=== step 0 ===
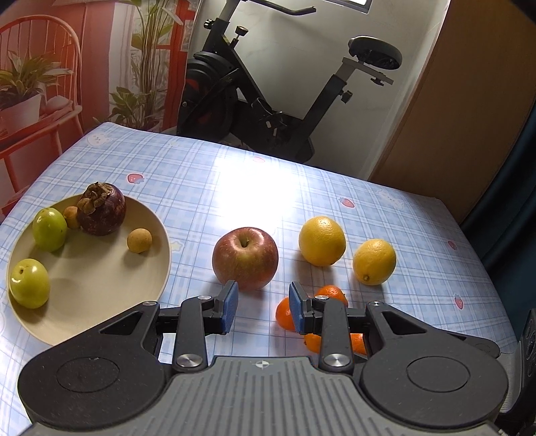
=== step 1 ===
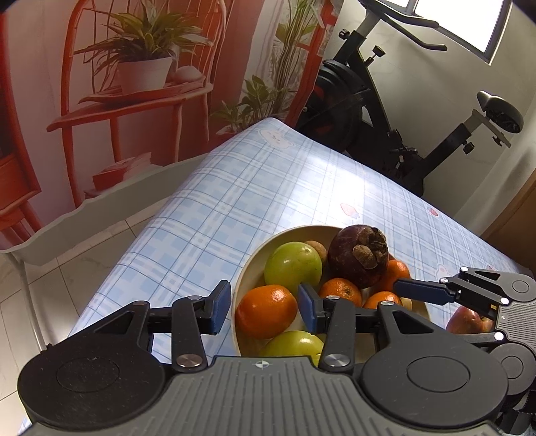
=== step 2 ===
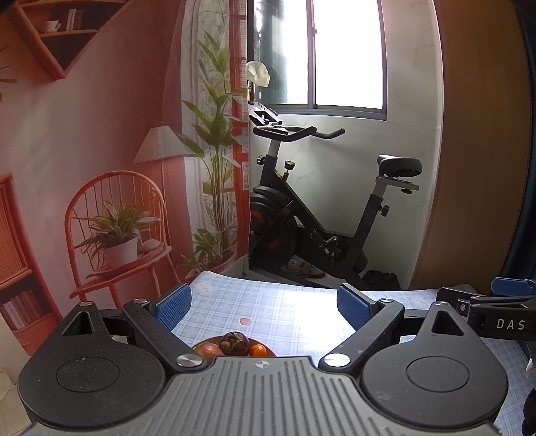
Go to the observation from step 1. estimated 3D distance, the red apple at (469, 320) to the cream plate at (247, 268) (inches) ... 9.2
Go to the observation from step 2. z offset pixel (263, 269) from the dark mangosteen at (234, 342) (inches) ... 42.1
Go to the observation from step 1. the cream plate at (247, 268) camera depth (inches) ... 7.4
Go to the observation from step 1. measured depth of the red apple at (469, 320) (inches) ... 7.3
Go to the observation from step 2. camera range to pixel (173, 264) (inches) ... 39.5
